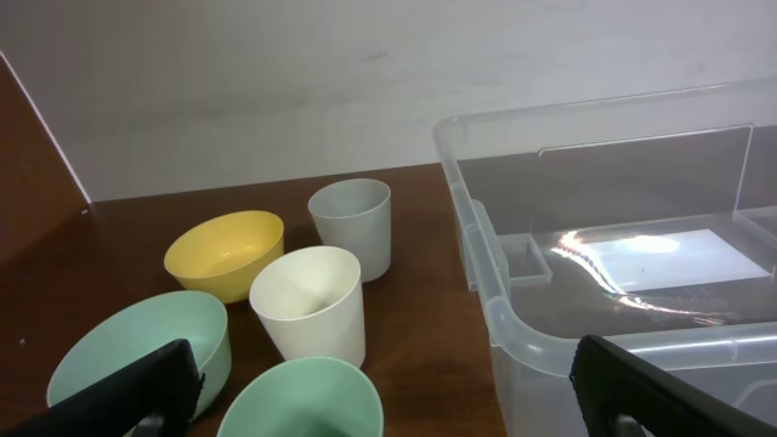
**Question:** Once the picture is rotated 180 degrees, which would have the larger top-origin y pixel value, the cream-white cup seen at [306, 289] or the green cup seen at [311, 398]?
**Answer:** the cream-white cup

**Question:** To slide the yellow bowl seen at [216, 256] to the nearest side edge of the photo, which way should it move, right or left?
**Answer:** left

